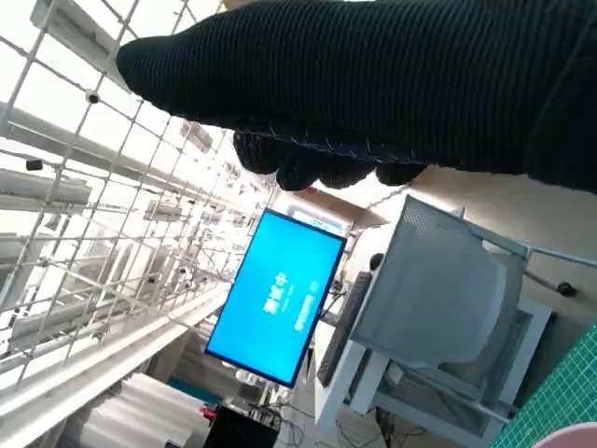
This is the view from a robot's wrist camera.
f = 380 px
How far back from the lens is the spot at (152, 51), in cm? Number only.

7.5

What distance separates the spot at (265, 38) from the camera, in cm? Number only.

6.3

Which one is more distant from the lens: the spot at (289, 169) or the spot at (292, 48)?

spot at (289, 169)

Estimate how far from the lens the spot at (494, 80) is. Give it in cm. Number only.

5.2

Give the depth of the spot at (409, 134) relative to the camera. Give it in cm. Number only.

6.0

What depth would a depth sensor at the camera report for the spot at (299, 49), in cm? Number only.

6.0

